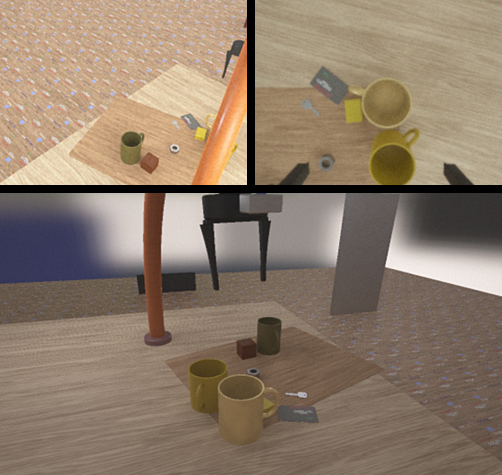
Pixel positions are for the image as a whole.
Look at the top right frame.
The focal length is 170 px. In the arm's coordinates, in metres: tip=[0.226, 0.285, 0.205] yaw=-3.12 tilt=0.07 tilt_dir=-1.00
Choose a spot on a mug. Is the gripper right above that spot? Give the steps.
Mug: pixel (385, 102)
Spot straight below the gripper: (381, 106)
Offset right in the image: about 0.010 m
Offset up in the image: about 0.010 m
Image right, in the arm's axes = (cos(yaw), sin(yaw)) = (cos(-3.12), sin(-3.12)) = (-1.000, -0.022)
Image up, in the arm's axes = (-sin(yaw), cos(yaw)) = (0.022, -1.000)
Move = offset right * image right + offset up * image up = 0.010 * (-1.000, -0.022) + 0.010 * (0.022, -1.000) = (-0.010, -0.010) m
New position = tip + move = (0.226, 0.285) + (-0.010, -0.010) = (0.216, 0.275) m
Distance to move = sqrt((-0.010)^2 + (-0.010)^2) = 0.014 m
Lined up (within 0.02 m)? 0.014 < 0.02, so yes
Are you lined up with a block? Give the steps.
Block: pixel (354, 110)
Spot straight below the gripper: (381, 106)
Offset right in the image: about -0.060 m
Offset up in the image: about -0.007 m
Image right, in the arm's axes = (cos(yaw), sin(yaw)) = (cos(-3.12), sin(-3.12)) = (-1.000, -0.022)
Image up, in the arm's axes = (-sin(yaw), cos(yaw)) = (0.022, -1.000)
Move = offset right * image right + offset up * image up = -0.060 * (-1.000, -0.022) + (-0.007) * (0.022, -1.000) = (0.060, 0.008) m
New position = tip + move = (0.226, 0.285) + (0.060, 0.008) = (0.286, 0.293) m
Distance to move = sqrt(0.060^2 + 0.008^2) = 0.061 m
Lined up (within 0.02 m)? 0.061 >= 0.02, so no
